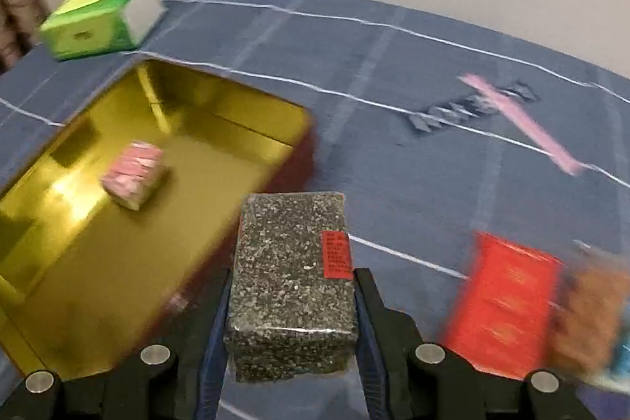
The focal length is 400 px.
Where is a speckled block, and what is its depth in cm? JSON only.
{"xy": [289, 287], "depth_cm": 10.4}
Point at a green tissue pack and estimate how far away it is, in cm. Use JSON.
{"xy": [87, 24], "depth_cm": 39.5}
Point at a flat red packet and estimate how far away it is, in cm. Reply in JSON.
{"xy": [503, 299], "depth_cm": 19.0}
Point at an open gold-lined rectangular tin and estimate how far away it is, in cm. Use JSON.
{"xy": [228, 107], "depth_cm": 30.6}
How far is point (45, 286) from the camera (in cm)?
24.3
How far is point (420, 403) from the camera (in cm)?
6.6
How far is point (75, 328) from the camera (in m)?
0.223
